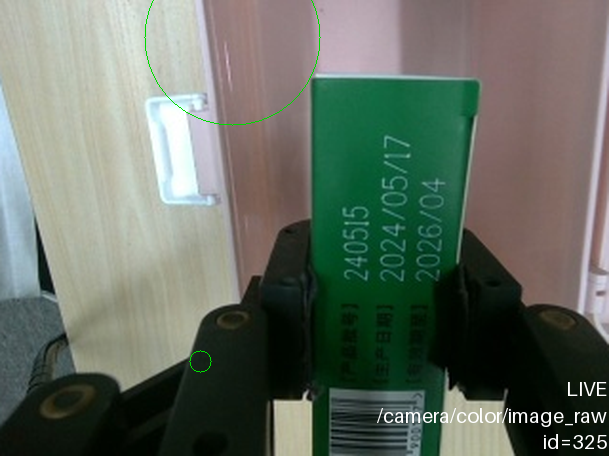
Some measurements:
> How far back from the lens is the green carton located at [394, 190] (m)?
The distance from the camera to the green carton located at [394, 190] comes out to 0.073 metres.
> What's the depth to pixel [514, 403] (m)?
From the lens, pixel [514, 403] is about 0.070 metres away.
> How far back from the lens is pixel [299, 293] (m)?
The distance from the camera to pixel [299, 293] comes out to 0.076 metres.
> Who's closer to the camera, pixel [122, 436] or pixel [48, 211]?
Of pixel [122, 436] and pixel [48, 211], the one in front from the camera's view is pixel [122, 436].
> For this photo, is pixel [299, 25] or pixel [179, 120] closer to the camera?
The nearer to the camera, of pixel [299, 25] and pixel [179, 120], is pixel [179, 120].
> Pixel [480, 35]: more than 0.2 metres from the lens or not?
yes
